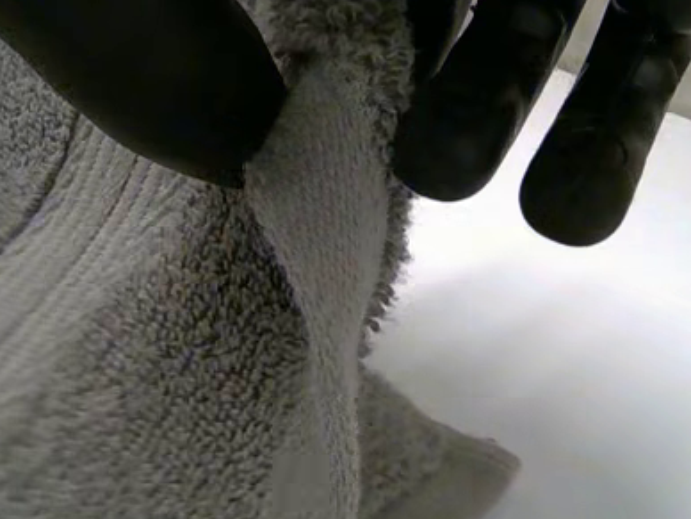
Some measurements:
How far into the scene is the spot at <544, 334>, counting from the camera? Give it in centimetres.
The spot at <544, 334> sits about 25.7 centimetres away.

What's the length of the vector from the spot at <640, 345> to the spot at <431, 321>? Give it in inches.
Close to 3.1 inches.

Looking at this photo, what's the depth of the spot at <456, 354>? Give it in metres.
0.242 metres or so.

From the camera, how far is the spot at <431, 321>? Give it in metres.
Close to 0.255 metres.

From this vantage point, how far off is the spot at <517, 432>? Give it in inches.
8.6 inches or so.

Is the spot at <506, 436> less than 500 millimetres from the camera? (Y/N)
Y

